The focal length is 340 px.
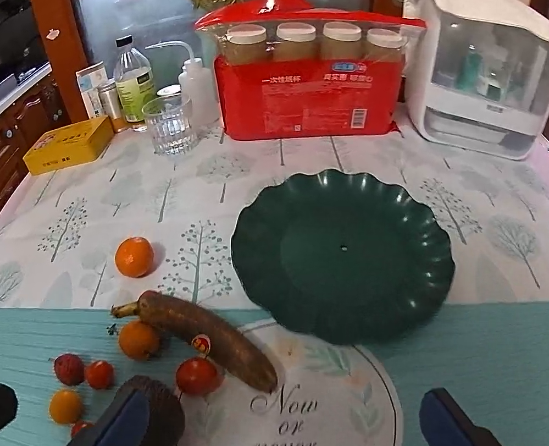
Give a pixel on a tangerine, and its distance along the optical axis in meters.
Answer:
[133,257], 0.344 meters

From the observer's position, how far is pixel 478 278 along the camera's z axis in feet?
1.108

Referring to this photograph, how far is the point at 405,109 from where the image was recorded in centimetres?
64.2

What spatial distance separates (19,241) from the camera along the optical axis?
43.1 cm

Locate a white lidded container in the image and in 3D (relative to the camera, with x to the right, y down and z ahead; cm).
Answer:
[483, 64], at (33.1, -28.2, 43.1)

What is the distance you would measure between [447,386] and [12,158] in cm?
181.5

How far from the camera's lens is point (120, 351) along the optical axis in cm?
29.6

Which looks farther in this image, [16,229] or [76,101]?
[76,101]

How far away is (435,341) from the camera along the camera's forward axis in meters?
0.286

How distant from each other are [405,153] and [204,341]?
0.430 metres

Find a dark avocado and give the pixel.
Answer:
(156,422)

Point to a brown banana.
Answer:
(212, 331)

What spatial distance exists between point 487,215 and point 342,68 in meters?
0.296

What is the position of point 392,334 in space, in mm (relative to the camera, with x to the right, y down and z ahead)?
(104, 95, 271)

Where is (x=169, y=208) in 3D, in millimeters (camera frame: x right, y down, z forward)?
(-142, -23, 442)

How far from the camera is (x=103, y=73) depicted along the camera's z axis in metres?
0.617

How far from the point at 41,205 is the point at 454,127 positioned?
2.394ft

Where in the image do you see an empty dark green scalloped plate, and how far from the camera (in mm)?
(340, 254), 360 mm

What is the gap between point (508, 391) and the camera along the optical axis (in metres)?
0.239

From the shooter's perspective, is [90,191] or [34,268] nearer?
[34,268]

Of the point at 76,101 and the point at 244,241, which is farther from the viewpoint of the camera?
the point at 76,101

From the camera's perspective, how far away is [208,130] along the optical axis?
0.594 m
